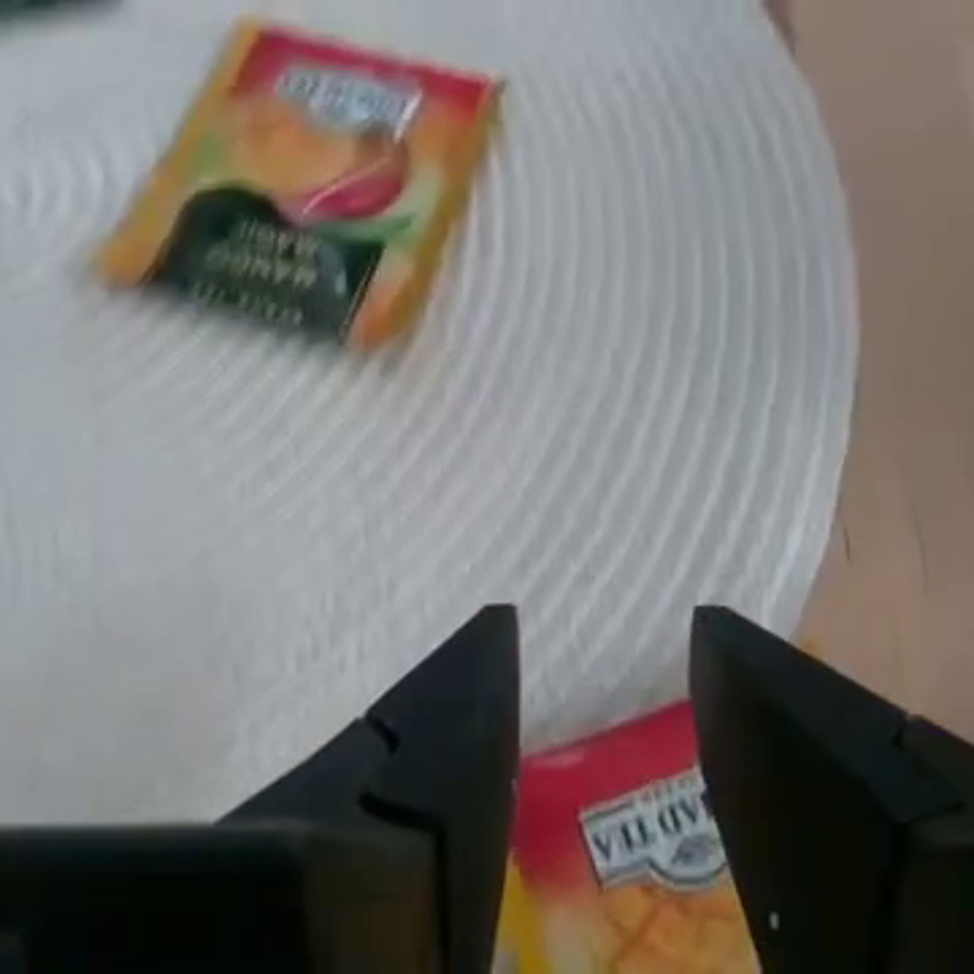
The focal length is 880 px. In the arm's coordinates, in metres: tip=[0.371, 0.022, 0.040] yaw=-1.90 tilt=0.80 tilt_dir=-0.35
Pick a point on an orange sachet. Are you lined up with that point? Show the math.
Orange sachet: at (631, 853)
Spot straight below the gripper: (587, 711)
Error right in the picture: about 0.006 m
Error up in the picture: about -0.023 m
Picture right, in the arm's axes = (cos(yaw), sin(yaw)) = (cos(-1.90), sin(-1.90)) = (-0.323, -0.946)
Picture up, in the arm's axes = (-sin(yaw), cos(yaw)) = (0.946, -0.323)
Move = error right * picture right + error up * picture up = 0.006 * (-0.323, -0.946) + (-0.023) * (0.946, -0.323) = (-0.024, 0.002) m
Target = tip + move = (0.371, 0.022) + (-0.024, 0.002) = (0.347, 0.024) m
Length of the move = sqrt((-0.024)^2 + 0.002^2) = 0.024 m
Lined up (within 0.02 m)? 0.024 >= 0.02, so no
